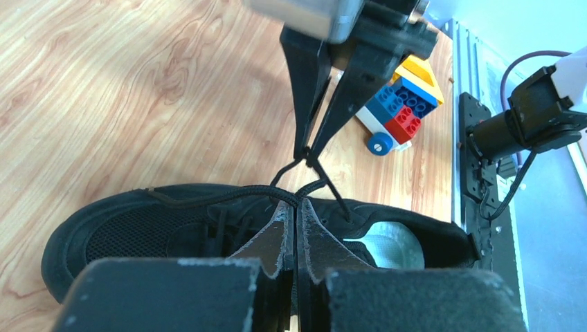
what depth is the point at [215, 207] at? About 183 mm
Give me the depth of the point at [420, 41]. About 145 mm
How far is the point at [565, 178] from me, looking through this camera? About 585 mm
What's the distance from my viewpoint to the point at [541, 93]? About 361 mm
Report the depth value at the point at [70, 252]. About 150 mm
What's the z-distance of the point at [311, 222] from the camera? About 109 mm
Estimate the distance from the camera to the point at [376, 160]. About 362 mm
